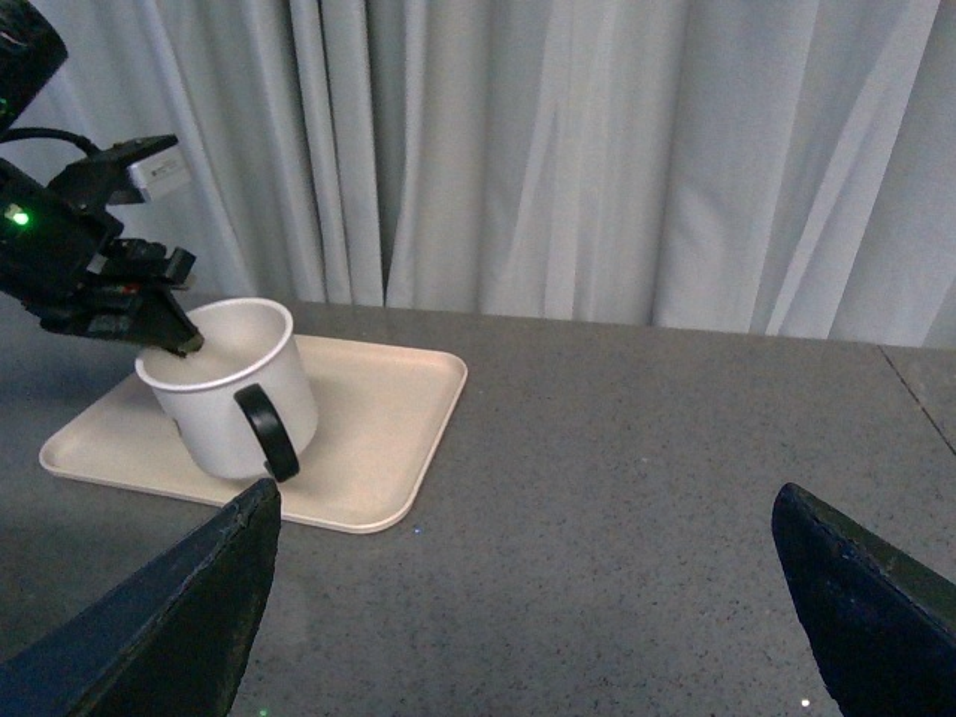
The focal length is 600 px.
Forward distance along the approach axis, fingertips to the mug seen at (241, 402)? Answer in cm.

Something like 22.8 centimetres.

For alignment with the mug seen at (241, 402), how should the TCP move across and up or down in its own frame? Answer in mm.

Shift 155 millimetres left and 133 millimetres down.

